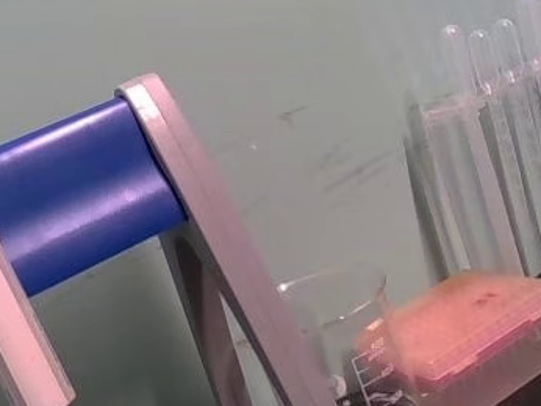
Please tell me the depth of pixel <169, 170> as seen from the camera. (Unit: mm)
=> 282 millimetres
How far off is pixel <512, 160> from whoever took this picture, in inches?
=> 22.0 inches
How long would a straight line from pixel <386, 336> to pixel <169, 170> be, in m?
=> 0.178 metres
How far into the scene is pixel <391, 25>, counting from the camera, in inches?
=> 21.3 inches
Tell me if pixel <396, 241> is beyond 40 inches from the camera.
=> Nope
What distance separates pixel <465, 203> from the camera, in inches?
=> 21.8 inches
